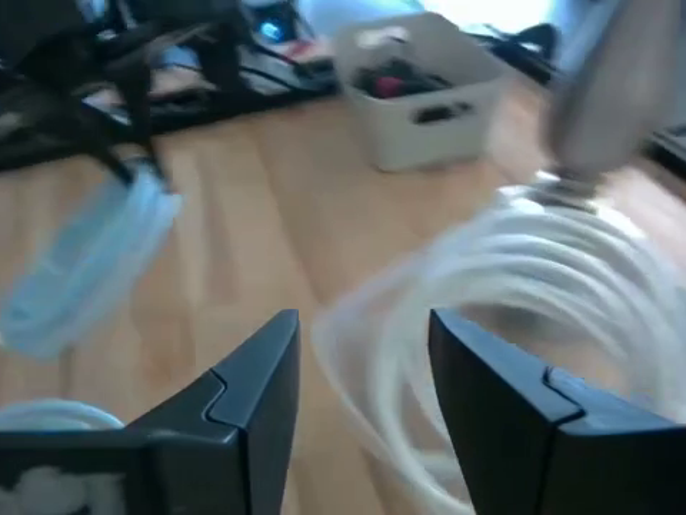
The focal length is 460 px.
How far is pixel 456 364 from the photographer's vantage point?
0.316 feet

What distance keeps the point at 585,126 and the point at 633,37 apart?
47 millimetres

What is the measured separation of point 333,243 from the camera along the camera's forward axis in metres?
0.406

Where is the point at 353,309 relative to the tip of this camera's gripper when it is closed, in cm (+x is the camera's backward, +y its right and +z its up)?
(-23.8, 0.0, -2.0)

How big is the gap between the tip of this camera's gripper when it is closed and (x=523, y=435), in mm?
44

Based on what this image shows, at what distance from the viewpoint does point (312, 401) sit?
1.001ft

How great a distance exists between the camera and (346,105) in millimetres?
560

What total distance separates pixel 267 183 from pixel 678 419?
37.3 centimetres

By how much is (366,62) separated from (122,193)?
0.362 meters

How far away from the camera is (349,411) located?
30.0cm

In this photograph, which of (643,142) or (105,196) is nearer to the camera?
(643,142)

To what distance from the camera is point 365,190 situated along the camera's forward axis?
1.480ft

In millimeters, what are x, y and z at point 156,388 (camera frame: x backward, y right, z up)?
(-317, -128, -90)

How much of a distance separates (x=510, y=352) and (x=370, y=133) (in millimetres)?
377

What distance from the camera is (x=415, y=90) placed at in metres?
0.518

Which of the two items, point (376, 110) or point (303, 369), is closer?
point (303, 369)

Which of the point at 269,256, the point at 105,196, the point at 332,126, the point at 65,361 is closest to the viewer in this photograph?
the point at 105,196

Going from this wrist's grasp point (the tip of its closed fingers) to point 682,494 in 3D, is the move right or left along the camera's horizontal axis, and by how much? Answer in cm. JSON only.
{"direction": "right", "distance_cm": 2.5}

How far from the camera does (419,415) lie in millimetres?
281

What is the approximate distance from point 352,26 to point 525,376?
21.22 inches

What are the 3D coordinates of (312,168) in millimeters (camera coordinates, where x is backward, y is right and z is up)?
(-482, -32, 92)

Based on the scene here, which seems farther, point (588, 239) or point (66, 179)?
point (66, 179)

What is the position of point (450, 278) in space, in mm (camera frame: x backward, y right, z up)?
(-248, 56, -11)

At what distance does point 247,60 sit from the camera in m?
0.568

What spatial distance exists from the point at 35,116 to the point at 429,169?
336 mm

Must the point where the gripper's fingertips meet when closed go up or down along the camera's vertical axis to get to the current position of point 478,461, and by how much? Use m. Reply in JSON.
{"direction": "down", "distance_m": 0.019}

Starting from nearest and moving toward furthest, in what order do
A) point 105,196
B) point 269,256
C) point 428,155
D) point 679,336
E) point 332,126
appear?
point 679,336 < point 105,196 < point 269,256 < point 428,155 < point 332,126
